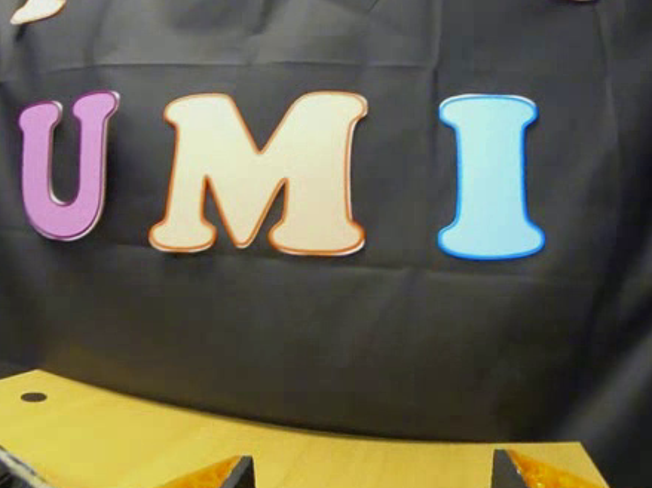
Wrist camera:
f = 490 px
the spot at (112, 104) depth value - 78.8 cm
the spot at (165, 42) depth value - 84.7 cm
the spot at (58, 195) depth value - 84.0 cm
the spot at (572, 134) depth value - 72.1 cm
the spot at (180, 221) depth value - 80.1 cm
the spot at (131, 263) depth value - 81.4 cm
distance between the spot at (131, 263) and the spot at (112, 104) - 33.3 cm
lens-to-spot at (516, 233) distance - 72.4 cm
